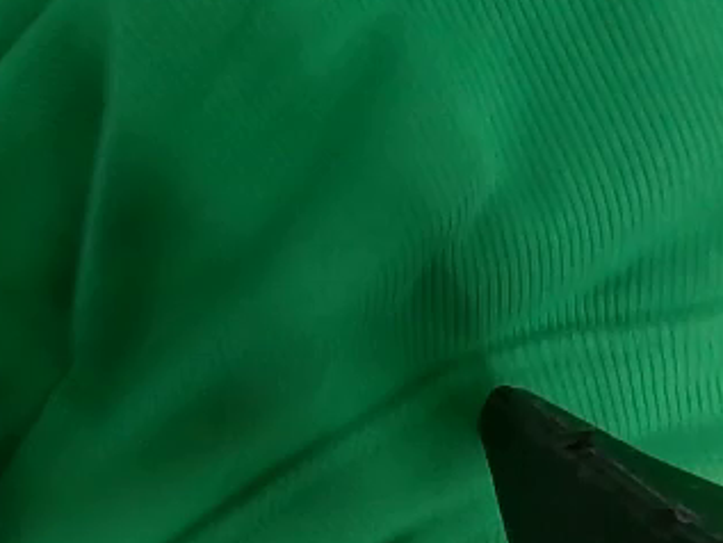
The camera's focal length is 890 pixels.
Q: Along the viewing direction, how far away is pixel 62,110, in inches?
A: Maybe 5.1 in.
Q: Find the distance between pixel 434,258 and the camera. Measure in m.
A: Roughly 0.132 m.
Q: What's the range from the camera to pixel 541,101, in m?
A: 0.129 m.
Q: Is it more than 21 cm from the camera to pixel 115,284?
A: no
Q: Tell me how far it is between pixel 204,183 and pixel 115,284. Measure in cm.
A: 2.1 cm
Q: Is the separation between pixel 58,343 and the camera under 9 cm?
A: no
